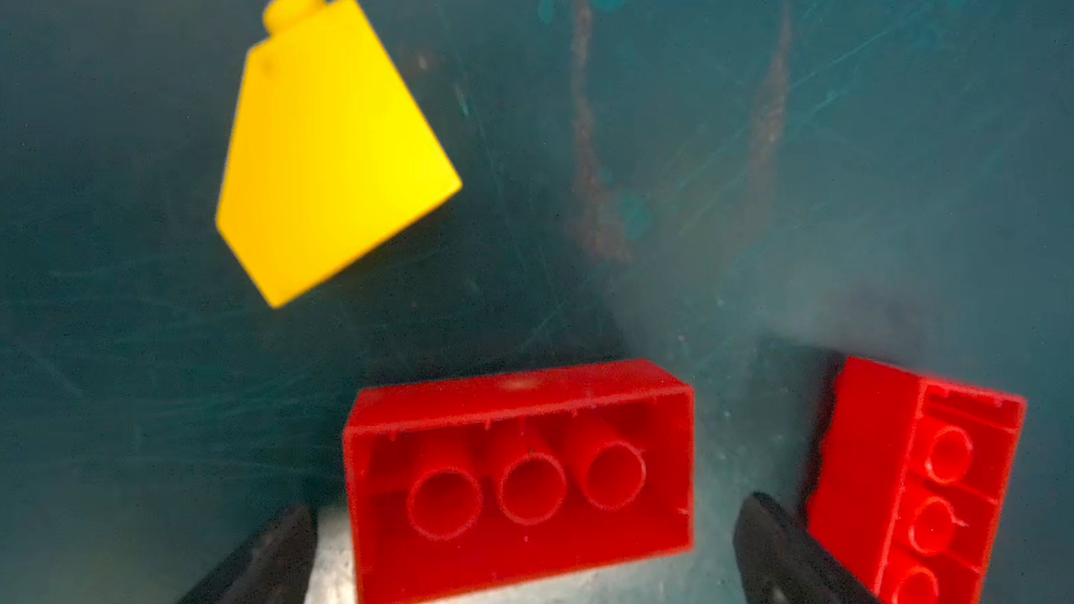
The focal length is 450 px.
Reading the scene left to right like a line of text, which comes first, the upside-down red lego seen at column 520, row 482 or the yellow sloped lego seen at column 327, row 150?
the yellow sloped lego
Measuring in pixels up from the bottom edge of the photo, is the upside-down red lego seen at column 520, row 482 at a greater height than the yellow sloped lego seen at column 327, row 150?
no
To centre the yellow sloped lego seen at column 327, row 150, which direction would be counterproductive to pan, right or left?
right
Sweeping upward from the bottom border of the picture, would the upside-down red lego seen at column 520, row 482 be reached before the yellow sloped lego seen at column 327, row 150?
yes
